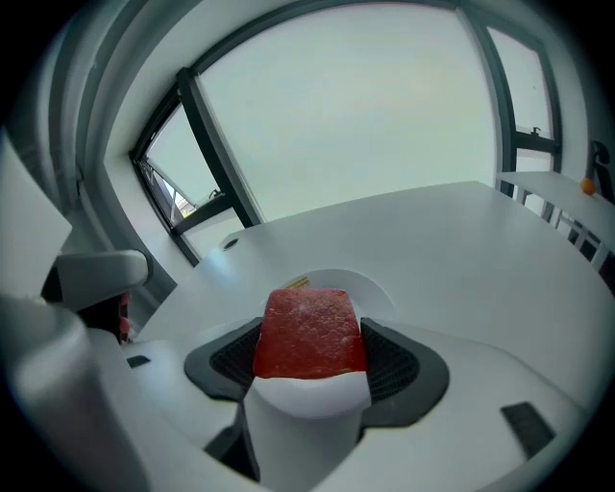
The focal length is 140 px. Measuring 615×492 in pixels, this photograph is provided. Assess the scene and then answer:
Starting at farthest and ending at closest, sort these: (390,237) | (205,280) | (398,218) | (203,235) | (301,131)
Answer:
(203,235), (301,131), (205,280), (398,218), (390,237)

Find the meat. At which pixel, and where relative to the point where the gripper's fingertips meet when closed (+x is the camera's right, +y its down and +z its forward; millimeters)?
[309, 321], offset (7, -6, -23)

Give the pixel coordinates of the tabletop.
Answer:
(460, 241)

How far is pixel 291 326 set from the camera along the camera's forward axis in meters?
0.08

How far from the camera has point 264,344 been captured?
73 mm

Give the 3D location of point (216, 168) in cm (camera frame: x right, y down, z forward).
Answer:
(-51.3, -42.5, 67.1)

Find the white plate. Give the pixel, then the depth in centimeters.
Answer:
(378, 287), 14.2 centimeters

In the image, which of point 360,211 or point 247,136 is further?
point 247,136

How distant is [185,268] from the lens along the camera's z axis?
113.6 cm

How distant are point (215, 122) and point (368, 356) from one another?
1.05 meters

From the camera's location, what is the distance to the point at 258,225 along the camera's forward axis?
493 mm

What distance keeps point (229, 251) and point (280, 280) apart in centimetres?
27.0

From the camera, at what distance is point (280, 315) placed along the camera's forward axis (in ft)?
0.29

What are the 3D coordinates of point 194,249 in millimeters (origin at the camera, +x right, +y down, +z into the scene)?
(-1130, 37, 1218)

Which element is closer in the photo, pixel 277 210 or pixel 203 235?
pixel 277 210

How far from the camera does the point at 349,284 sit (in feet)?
0.52

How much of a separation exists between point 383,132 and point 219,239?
1268mm

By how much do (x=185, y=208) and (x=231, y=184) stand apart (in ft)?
3.07

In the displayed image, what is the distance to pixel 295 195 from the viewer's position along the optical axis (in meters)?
0.78

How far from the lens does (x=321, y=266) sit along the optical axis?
21.4cm
